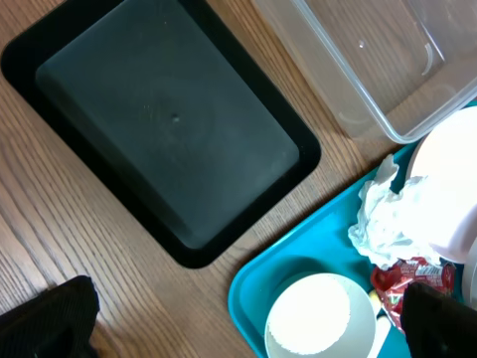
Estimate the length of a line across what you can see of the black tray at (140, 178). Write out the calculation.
Physical size ≈ 20.4 cm
Opposite edges: (93, 170), (234, 38)
Size in pixels = √((234 − 93)² + (170 − 38)²) = 193 px
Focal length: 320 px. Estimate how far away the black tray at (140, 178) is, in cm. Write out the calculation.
Distance = focal length × physical size / size in pixels = 320 × 20.4 / 193 = 33.8 cm
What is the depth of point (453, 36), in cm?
36.4
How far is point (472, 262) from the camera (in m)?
0.37
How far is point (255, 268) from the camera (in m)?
0.36
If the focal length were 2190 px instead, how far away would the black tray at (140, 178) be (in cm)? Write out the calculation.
Distance = focal length × physical size / size in pixels = 2190 × 20.4 / 193 = 231.5 cm
